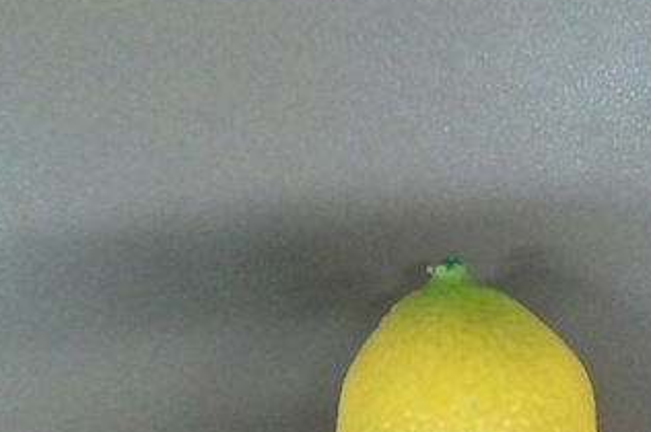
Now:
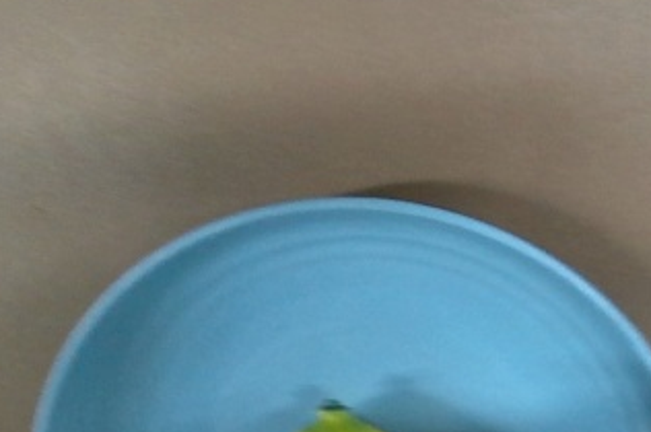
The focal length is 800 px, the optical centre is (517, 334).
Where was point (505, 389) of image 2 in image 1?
out of view
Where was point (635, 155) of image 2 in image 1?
out of view
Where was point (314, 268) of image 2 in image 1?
out of view
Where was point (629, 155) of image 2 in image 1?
out of view
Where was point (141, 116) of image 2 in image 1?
out of view
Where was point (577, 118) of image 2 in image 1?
out of view
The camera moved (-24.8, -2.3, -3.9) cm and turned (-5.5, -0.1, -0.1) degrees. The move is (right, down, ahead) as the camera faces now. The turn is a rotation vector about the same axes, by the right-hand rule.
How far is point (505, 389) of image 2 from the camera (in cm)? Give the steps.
Same point in image 1: out of view, so can't triangulate
Depth by eye ≈ 24.2 cm
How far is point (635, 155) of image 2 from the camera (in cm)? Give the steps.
Same point in image 1: out of view, so can't triangulate
Depth by eye ≈ 22.8 cm
